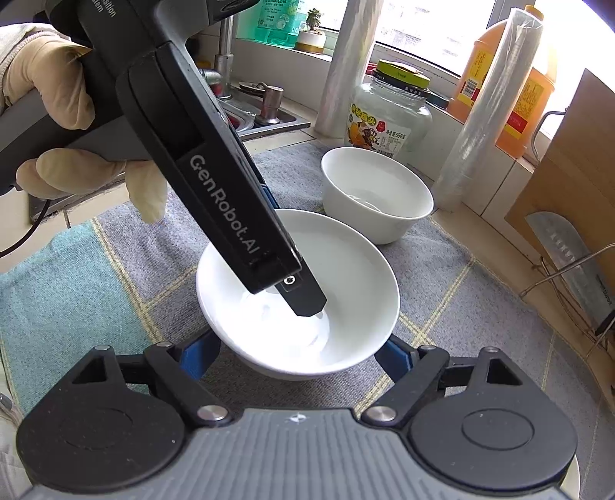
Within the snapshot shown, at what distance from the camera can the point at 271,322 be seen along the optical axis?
0.523ft

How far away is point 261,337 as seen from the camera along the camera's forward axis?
15.1cm

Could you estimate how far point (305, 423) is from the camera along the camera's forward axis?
2.04 inches

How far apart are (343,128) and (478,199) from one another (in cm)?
23.8

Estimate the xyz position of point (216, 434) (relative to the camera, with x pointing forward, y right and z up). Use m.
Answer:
(0.048, -0.016, -0.034)

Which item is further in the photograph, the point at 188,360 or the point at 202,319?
the point at 202,319

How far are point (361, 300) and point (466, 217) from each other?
0.303 meters

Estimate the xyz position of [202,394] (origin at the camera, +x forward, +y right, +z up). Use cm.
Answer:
(6.4, -2.4, -3.3)

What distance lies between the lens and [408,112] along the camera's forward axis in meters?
0.301

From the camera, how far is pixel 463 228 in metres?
0.336

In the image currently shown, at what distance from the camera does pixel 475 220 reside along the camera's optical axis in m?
0.362

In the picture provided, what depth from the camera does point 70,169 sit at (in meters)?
0.094

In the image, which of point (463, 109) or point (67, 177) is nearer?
point (67, 177)

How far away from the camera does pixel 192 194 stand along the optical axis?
0.073 metres

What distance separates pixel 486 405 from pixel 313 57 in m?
0.579

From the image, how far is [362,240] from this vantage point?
0.540 feet

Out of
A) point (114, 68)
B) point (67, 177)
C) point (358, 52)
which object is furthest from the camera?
point (358, 52)

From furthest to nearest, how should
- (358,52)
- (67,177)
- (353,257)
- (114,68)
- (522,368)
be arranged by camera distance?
(358,52)
(522,368)
(353,257)
(67,177)
(114,68)

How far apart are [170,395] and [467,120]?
387 mm

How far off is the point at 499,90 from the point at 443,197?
0.551 feet

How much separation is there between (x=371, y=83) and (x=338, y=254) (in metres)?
0.278

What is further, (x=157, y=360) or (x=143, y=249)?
(x=143, y=249)

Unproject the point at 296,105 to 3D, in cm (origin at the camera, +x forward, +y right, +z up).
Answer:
(50.9, -0.3, 31.7)
